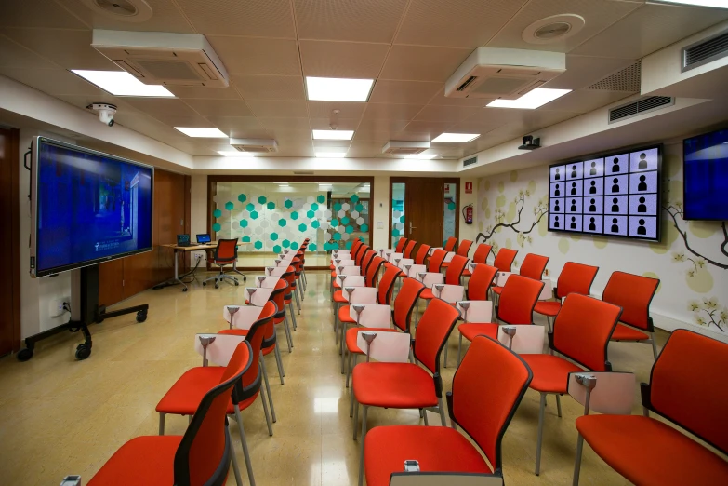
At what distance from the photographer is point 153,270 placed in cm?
686

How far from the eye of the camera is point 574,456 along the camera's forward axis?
208 centimetres

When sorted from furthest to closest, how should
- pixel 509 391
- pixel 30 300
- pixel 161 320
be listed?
pixel 161 320
pixel 30 300
pixel 509 391

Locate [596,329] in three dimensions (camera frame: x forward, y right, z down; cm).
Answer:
(215, 151, 56)

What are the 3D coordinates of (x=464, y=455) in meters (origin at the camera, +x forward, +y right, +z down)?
(1.41, 0.43, 0.90)

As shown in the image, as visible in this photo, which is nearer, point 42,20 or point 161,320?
point 42,20

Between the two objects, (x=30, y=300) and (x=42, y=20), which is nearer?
(x=42, y=20)

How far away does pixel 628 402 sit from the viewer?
68.6 inches

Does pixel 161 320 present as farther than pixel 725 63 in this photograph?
Yes

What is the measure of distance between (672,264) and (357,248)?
15.8 feet

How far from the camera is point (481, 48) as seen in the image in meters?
2.60

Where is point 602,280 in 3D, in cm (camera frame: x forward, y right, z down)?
(527, 379, 60)

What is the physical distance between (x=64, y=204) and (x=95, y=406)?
6.53ft

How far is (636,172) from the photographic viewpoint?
14.9 feet

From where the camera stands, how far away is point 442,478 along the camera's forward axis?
1046mm

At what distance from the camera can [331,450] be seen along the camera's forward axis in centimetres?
214

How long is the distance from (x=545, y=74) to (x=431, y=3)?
125 centimetres

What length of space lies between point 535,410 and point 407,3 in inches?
119

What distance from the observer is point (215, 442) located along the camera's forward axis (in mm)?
1235

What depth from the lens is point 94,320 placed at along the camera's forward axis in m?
4.18

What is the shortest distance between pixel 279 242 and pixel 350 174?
267 cm

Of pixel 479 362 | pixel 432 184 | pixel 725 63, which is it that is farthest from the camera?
pixel 432 184

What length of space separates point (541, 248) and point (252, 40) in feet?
20.6
